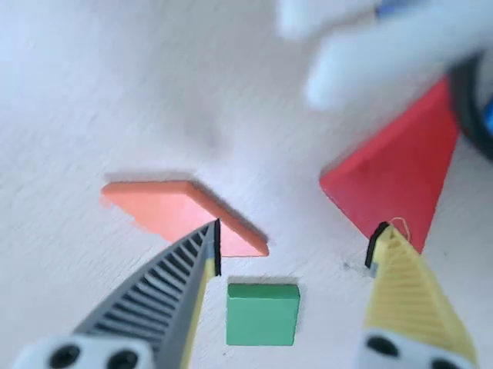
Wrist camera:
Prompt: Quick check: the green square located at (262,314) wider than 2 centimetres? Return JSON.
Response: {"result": true}

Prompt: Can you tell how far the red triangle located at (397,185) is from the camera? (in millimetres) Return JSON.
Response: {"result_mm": 140}

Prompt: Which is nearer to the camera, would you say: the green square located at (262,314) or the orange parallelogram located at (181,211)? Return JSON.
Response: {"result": "orange parallelogram"}

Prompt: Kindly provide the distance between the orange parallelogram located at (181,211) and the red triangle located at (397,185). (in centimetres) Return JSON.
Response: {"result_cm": 8.7}

